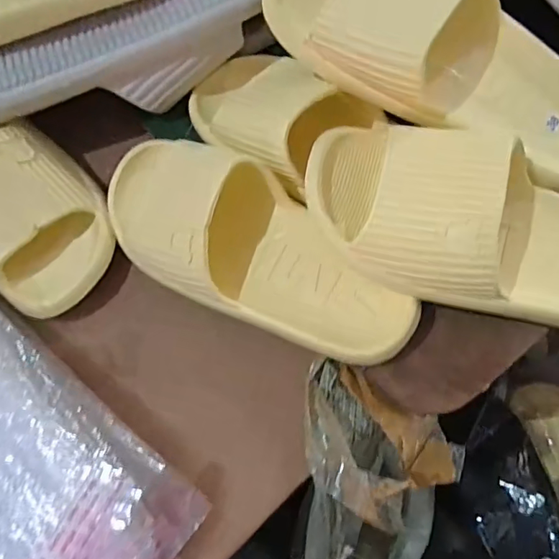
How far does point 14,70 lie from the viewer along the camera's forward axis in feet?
1.281

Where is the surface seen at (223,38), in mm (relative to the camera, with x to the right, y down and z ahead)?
(-39, -179, 387)

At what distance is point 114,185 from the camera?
406mm

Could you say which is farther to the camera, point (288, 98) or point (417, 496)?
point (417, 496)

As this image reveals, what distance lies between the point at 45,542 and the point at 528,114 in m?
0.398

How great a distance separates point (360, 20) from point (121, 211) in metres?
0.218

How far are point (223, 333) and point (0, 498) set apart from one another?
16.4cm

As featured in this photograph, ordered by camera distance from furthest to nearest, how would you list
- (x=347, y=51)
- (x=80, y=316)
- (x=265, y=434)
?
(x=80, y=316) → (x=265, y=434) → (x=347, y=51)

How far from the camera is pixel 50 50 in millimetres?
392

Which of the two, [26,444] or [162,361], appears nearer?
[26,444]

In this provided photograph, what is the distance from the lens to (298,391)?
0.359 metres

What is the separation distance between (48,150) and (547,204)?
370 millimetres

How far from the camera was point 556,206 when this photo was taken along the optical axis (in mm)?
330

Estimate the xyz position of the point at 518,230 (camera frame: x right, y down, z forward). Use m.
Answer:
(0.163, -0.033, 0.330)

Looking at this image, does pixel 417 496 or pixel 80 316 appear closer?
pixel 80 316

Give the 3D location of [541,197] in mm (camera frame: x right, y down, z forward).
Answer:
(181, -56, 331)

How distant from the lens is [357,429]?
35.6 cm

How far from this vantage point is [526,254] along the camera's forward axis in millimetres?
327

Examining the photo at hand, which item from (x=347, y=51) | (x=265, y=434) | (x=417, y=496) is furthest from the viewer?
(x=417, y=496)

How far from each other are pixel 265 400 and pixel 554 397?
0.473 m

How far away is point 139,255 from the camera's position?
1.279ft

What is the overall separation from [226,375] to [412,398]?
0.134 meters

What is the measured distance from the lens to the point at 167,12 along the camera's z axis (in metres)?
0.379
